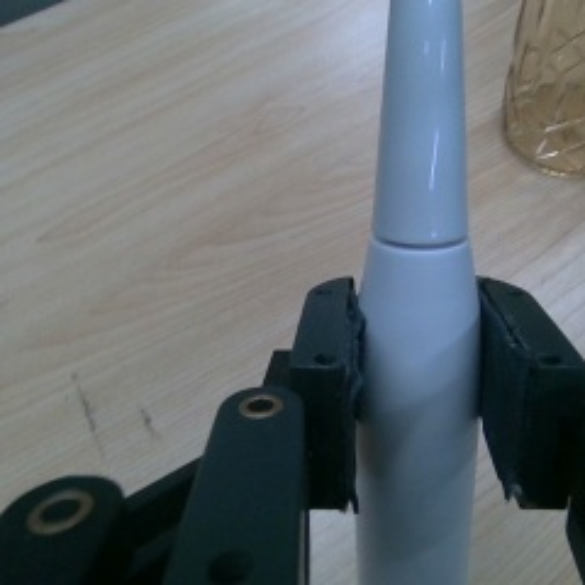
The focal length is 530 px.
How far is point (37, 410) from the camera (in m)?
0.226
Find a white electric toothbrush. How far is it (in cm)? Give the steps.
Position in the image: (420, 301)
Endpoints: (361, 292), (476, 292)
Apparent span = 476 - 361 = 115 px
Physical span ~ 1.9 cm
Distance from the camera = focal length * physical span / apparent span = 530 * 1.9 / 115 = 8.8 cm
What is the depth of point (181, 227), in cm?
26.7
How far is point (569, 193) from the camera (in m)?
0.266
